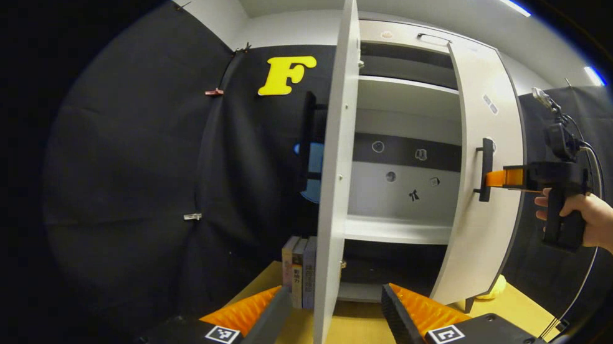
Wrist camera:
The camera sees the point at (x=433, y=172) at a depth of 64.1 cm.
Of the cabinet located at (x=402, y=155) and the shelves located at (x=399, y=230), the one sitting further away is the cabinet.
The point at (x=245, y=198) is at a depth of 96.4 cm.
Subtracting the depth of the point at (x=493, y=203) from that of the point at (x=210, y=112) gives 61.6 cm.
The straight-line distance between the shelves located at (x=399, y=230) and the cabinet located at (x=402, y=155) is 34.2 cm.
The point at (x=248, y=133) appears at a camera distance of 97.1 cm.
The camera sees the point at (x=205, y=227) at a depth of 90.7 cm.
